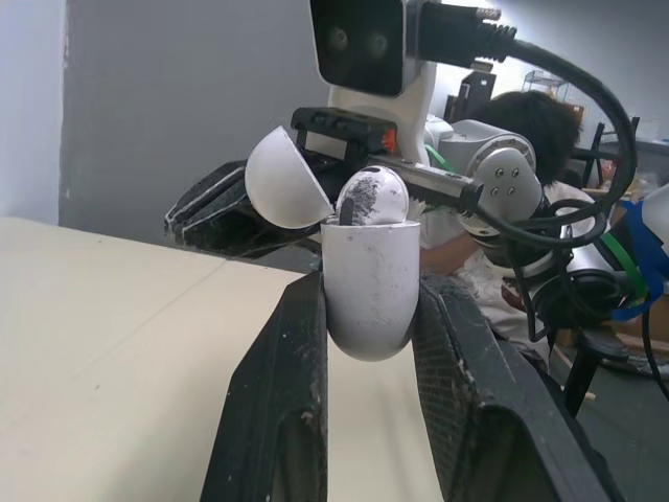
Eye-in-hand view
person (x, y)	column 537, row 120
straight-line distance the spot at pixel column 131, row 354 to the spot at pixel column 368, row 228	35.4 cm
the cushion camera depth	not in the image
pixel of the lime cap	lime cap not found
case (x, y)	column 368, row 278
